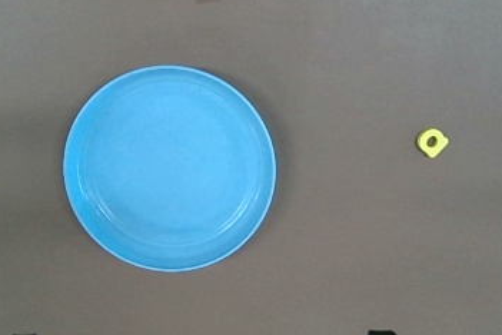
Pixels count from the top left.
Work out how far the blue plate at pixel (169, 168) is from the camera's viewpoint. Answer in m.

0.535 meters

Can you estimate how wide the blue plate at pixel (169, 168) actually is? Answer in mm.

199 millimeters

